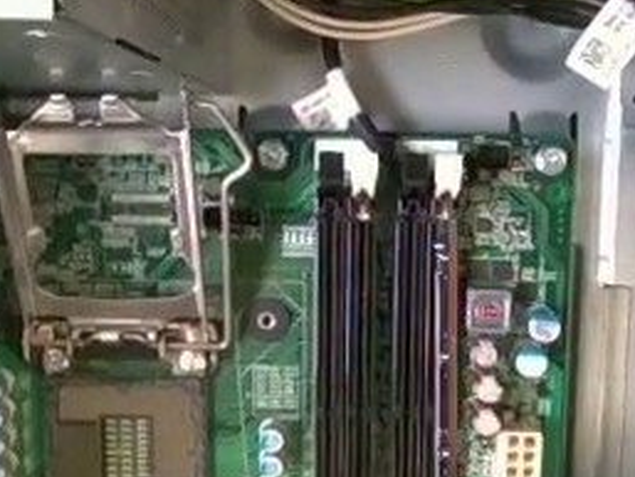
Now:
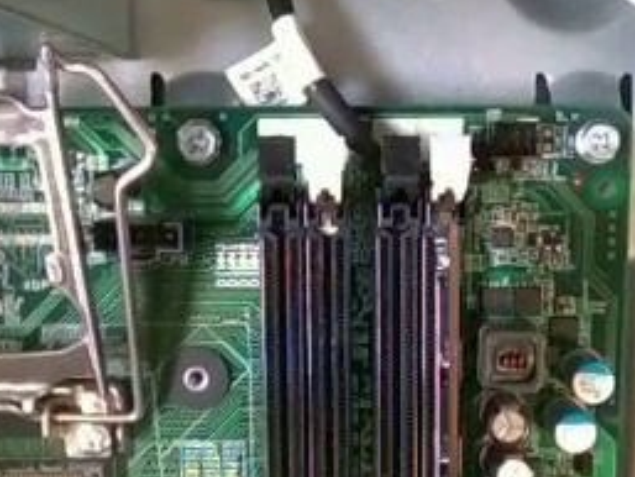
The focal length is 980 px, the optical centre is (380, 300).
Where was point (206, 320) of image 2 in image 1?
[274, 279]
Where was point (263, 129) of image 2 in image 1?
[319, 146]
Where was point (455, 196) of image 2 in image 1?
[452, 195]
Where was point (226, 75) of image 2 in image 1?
[291, 107]
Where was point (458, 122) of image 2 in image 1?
[454, 144]
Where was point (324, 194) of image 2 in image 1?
[362, 192]
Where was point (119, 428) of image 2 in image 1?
[213, 354]
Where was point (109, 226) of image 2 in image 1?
[214, 211]
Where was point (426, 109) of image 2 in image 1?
[432, 135]
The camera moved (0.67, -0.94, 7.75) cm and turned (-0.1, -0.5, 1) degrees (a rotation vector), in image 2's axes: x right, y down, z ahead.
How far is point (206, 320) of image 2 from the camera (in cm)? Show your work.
In image 1: (274, 279)
Lens distortion: small
With the camera's turn undone = (274, 279) rotated by (0.1, 0.5, -1) degrees = (282, 279)
Shift in x = 282 − 206 = 76 px
Pixels from centre = 282 − 380 = -98 px
Depth = (focal length × move right − pixels from centre × move ahead) ÷ shift = (980 × 0.67 − (-98) × 7.75) ÷ 76 = (656.6 − (-759.5)) ÷ 76 = 1416.1 ÷ 76 = 18.6 cm
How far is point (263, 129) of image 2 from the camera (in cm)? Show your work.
In image 1: (319, 146)
Lens distortion: small
With the camera's turn undone = (319, 146) rotated by (0.1, 0.5, -1) degrees = (325, 145)
Shift in x = 325 − 263 = 62 px
Pixels from centre = 325 − 380 = -55 px
Depth = (focal length × move right − pixels from centre × move ahead) ÷ shift = (980 × 0.67 − (-55) × 7.75) ÷ 62 = (656.6 − (-426.25)) ÷ 62 = 1082.85 ÷ 62 = 17.5 cm
